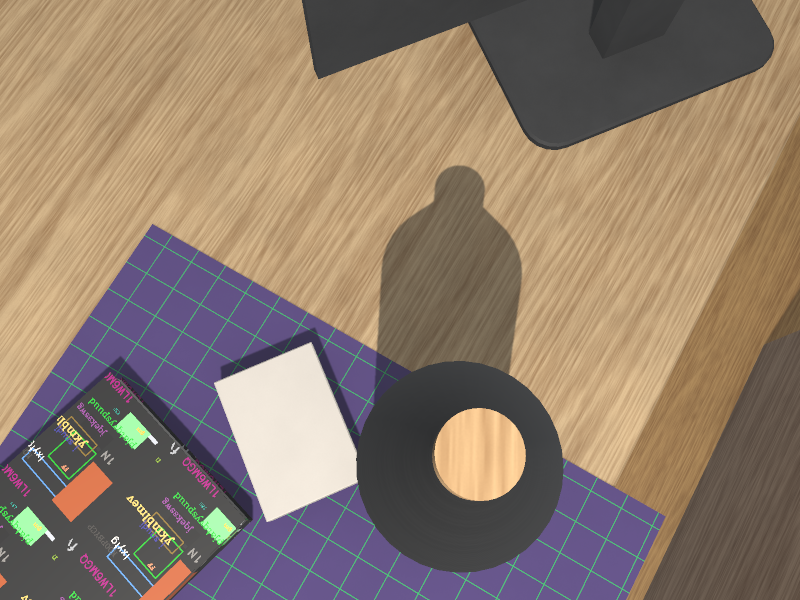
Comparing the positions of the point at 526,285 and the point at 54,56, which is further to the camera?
the point at 54,56

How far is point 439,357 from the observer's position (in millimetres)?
586

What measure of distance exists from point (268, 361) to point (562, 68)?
1.065 feet

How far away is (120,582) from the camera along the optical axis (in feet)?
1.707

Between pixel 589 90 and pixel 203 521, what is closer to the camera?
pixel 203 521

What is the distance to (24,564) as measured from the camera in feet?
1.714

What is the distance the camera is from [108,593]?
519 mm

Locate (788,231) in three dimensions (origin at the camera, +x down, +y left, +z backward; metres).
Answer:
(-0.129, -0.732, -1.505)

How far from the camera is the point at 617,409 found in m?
0.578

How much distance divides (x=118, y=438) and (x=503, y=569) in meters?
0.278

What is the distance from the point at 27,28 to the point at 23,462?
35.0 cm

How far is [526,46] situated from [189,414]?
0.385 meters

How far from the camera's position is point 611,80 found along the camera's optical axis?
24.81 inches

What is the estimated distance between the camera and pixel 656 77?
0.631 meters

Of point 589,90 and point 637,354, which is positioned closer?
point 637,354

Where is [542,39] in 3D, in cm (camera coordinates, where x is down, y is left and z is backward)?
(-20.8, -11.4, -63.8)

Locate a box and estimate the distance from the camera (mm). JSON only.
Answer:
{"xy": [289, 431], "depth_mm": 544}

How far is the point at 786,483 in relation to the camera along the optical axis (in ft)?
3.529
